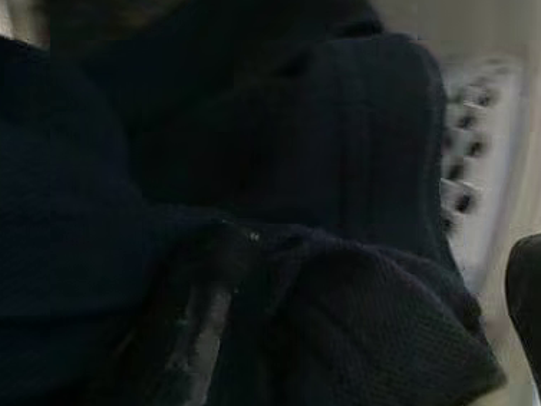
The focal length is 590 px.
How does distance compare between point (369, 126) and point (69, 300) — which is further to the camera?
point (369, 126)

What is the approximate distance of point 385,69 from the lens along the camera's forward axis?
0.416 feet

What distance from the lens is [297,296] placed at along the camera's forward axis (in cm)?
9.7

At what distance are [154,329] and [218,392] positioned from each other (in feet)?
0.037

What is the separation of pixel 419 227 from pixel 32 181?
7.1 cm

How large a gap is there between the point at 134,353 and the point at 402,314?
4.4cm

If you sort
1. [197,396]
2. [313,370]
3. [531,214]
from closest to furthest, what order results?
[197,396] → [313,370] → [531,214]

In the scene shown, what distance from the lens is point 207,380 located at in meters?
0.064

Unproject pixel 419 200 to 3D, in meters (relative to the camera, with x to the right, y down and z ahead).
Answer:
(0.031, -0.001, 0.119)

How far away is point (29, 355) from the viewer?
0.267ft

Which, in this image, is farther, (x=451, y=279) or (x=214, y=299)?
(x=451, y=279)

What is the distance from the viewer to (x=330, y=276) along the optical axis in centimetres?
9.6

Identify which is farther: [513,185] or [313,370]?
[513,185]

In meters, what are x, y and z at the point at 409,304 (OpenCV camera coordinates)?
(0.023, 0.017, 0.093)

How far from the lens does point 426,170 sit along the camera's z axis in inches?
4.78

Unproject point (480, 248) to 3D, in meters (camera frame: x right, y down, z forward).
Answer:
(0.048, 0.011, 0.130)

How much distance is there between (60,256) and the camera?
85 millimetres

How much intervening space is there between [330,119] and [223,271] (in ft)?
0.179

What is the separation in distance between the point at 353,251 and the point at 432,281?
0.058 feet

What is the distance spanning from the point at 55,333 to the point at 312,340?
38mm

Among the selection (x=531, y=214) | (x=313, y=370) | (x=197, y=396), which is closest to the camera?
(x=197, y=396)

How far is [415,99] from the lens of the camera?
124 mm

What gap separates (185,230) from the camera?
0.299 feet
